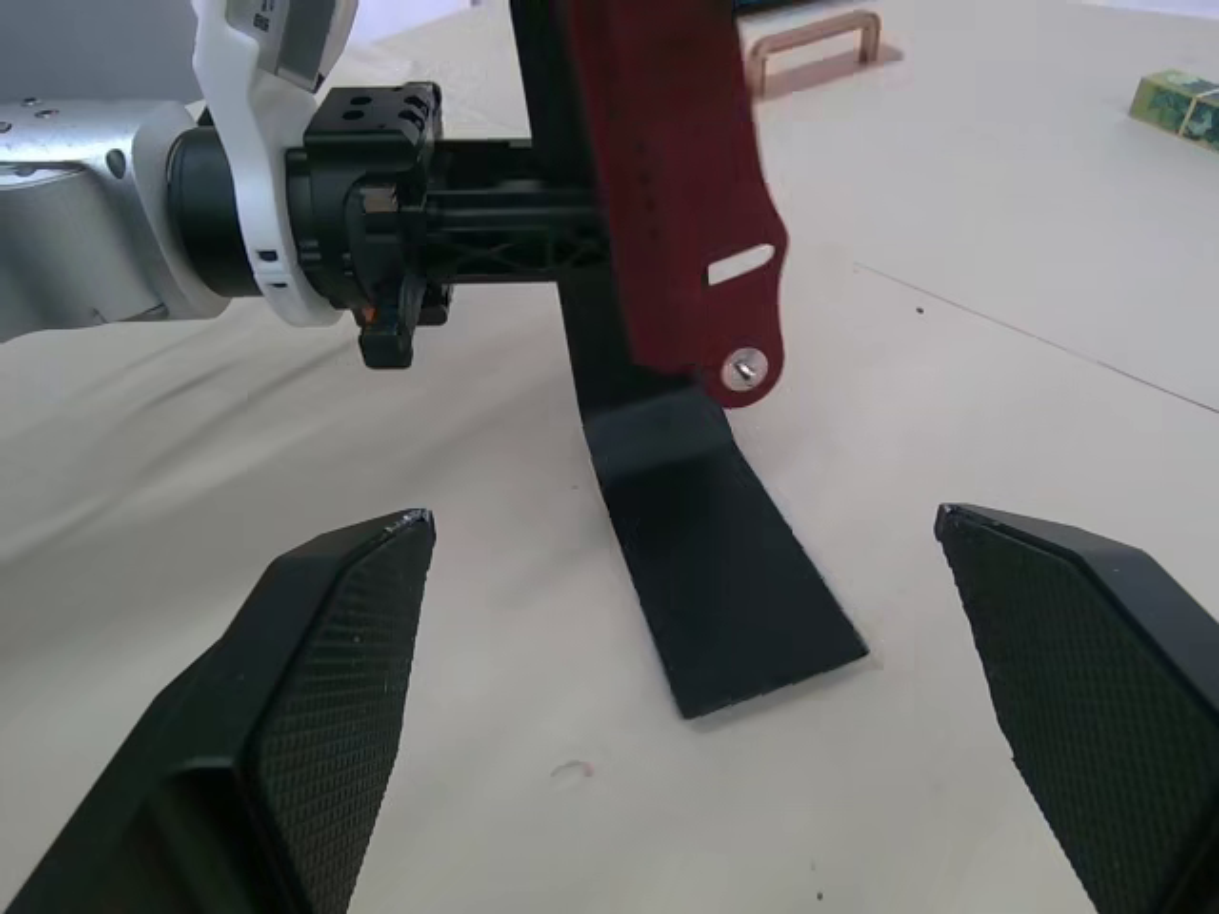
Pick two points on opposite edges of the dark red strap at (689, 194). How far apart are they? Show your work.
True size ≈ 3.3 cm
Edges: (606, 212), (762, 179)
Size in pixels = sqrt((762 - 606)^2 + (212 - 179)^2) = 159 px
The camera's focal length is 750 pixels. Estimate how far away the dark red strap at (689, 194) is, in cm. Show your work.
Depth = focal length * true size / size in pixels = 750 * 3.3 / 159 = 15.6 cm
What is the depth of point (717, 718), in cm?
19.5
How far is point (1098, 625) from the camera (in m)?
0.069
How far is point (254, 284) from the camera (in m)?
0.202
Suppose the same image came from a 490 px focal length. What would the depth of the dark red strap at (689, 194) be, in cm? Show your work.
Depth = focal length * true size / size in pixels = 490 * 3.3 / 159 = 10.2 cm
